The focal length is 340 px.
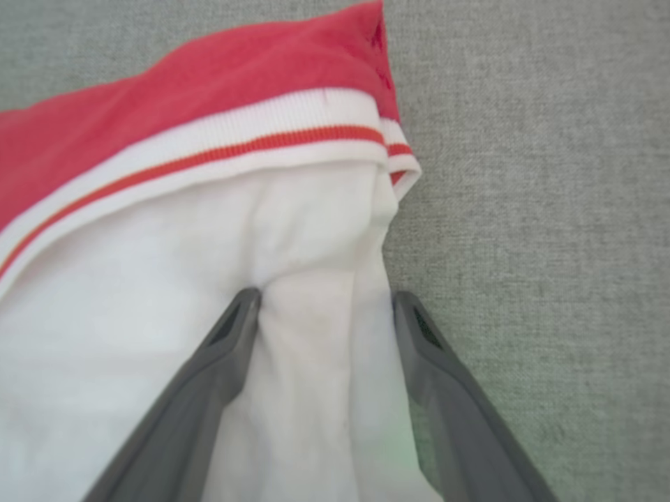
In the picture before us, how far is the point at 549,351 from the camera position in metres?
0.097

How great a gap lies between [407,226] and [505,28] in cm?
7.4

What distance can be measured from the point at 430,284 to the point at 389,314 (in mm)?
16

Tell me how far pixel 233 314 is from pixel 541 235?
3.65 inches

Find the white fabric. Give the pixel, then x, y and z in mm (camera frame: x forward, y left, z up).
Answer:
(94,279), at (104, 74, -9)

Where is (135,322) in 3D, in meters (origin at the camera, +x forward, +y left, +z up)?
(0.103, 0.061, -0.022)

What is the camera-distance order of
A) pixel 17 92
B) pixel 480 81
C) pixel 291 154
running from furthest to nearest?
pixel 17 92 → pixel 480 81 → pixel 291 154

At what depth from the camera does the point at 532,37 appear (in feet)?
0.379

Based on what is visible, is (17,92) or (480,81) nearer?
(480,81)

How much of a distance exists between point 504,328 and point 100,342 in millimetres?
123

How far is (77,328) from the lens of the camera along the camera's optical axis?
0.104 metres

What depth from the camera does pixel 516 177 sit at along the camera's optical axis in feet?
0.352

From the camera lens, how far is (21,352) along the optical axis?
0.105 m

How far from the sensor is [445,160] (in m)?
0.111

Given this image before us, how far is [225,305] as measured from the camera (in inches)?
4.03

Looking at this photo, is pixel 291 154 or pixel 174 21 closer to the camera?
pixel 291 154

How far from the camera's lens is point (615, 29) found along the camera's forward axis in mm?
114

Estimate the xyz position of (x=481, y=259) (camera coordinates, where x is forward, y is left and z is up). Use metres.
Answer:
(0.104, -0.044, -0.002)
